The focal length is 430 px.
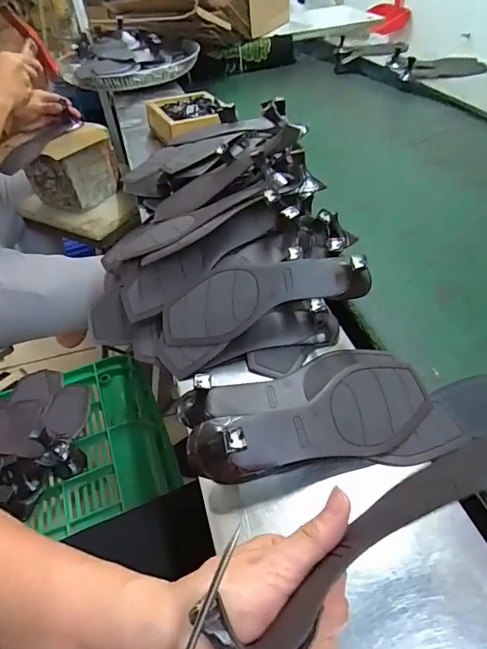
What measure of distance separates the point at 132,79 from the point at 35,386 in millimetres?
853

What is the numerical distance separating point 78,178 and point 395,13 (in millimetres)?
2066

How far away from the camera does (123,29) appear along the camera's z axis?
4.246 feet

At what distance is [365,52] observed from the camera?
4.285ft

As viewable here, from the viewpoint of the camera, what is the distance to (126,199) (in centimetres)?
99.1

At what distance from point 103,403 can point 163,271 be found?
0.335 m

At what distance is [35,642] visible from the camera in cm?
22.4

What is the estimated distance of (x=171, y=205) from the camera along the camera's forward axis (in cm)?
60.0

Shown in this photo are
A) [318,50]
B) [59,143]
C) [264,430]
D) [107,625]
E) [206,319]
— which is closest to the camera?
[107,625]

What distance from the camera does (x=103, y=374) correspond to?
75.3 cm

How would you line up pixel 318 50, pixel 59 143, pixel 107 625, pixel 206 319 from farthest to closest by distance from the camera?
pixel 318 50
pixel 59 143
pixel 206 319
pixel 107 625

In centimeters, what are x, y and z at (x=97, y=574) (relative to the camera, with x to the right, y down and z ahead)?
(-8.2, 14.1, 23.8)

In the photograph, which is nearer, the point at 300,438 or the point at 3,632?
the point at 3,632

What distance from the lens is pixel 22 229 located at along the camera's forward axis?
1115 millimetres

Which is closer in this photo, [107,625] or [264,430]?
[107,625]

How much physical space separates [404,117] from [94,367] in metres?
0.861

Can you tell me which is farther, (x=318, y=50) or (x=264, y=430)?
(x=318, y=50)

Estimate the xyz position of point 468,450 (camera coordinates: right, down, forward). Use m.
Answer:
(0.204, 0.114, 0.386)

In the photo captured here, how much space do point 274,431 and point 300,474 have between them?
5.2 cm

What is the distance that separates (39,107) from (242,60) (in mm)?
805

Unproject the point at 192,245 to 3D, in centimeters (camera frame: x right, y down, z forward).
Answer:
(-5.8, -9.0, 48.5)

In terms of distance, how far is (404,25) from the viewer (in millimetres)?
2233

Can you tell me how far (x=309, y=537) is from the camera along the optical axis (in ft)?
0.760
